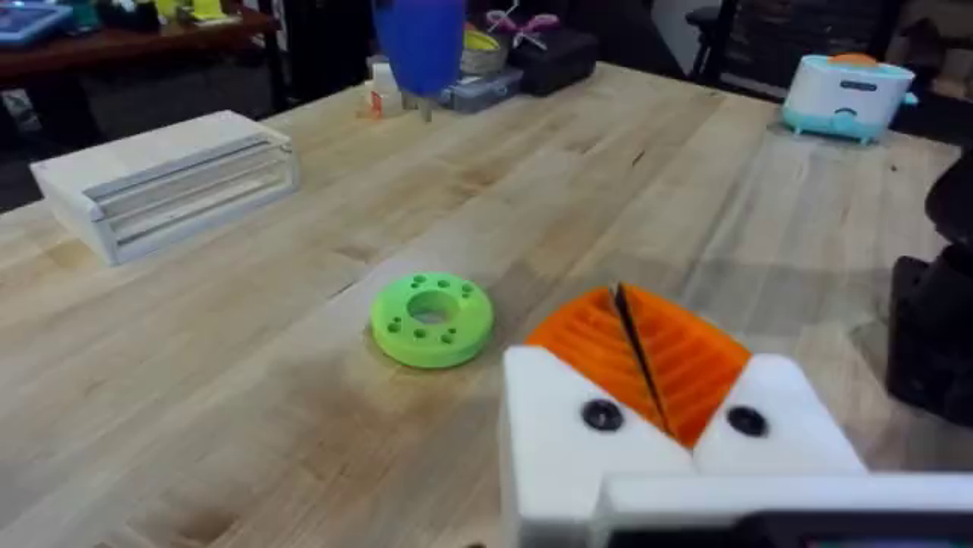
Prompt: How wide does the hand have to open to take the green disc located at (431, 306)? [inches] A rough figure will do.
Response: 3 inches

